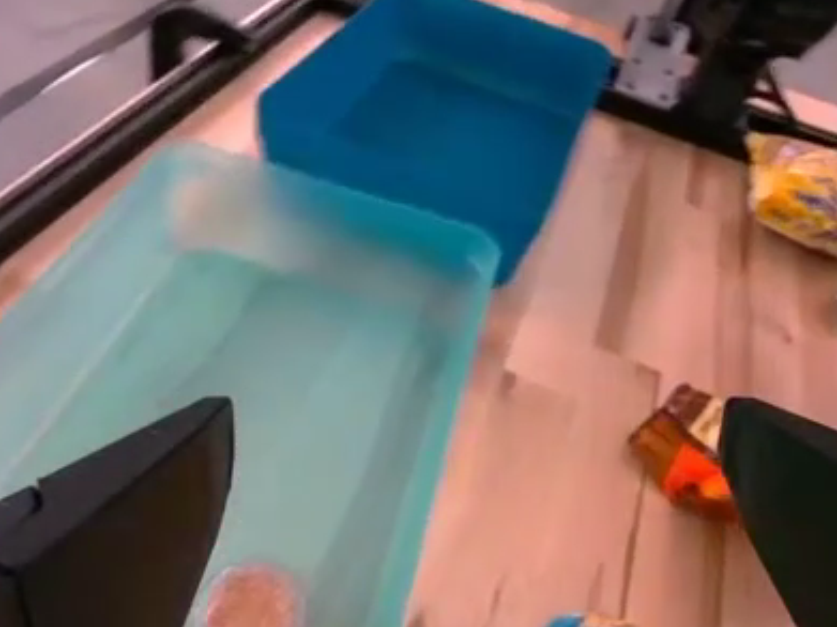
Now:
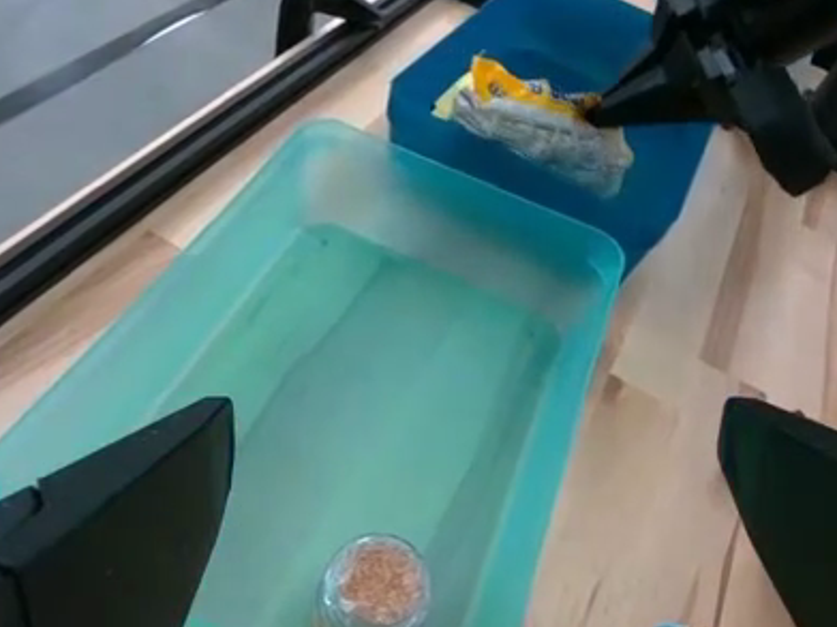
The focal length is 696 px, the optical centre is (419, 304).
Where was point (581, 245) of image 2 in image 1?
[460, 245]
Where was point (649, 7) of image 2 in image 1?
[530, 12]
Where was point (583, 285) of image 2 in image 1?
[466, 285]
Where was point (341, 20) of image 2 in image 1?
[212, 45]
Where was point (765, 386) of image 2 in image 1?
[659, 364]
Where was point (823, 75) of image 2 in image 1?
[694, 63]
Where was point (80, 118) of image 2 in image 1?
out of view
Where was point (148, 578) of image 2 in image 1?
on the gripper
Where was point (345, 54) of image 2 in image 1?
[219, 78]
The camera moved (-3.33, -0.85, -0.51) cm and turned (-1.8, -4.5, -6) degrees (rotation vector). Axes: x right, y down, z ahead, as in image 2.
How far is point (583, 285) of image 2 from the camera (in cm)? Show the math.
In image 1: (466, 285)
Lens distortion: small
Without the rotation = (466, 285) rotated by (1.8, 4.5, 6) degrees = (524, 271)
Disparity in x = 524 - 583 = -59 px
Pixels from centre = 524 - 419 = 105 px
Depth = (focal length × move right - pixels from centre × move ahead) / disparity = (696 × (-3.33) - 105 × (-0.51)) / (-59) = (-2317.68 - (-53.55)) / (-59) = -2264.13 / (-59) = 38.4 cm
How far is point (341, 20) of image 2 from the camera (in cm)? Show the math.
In image 1: (212, 45)
Lens distortion: small
Without the rotation = (212, 45) rotated by (1.8, 4.5, 6) degrees = (297, 8)
Disparity in x = 297 - 341 = -44 px
Pixels from centre = 297 - 419 = -122 px
Depth = (focal length × move right - pixels from centre × move ahead) / disparity = (696 × (-3.33) - (-122) × (-0.51)) / (-44) = (-2317.68 - 62.22) / (-44) = -2379.9 / (-44) = 54.1 cm
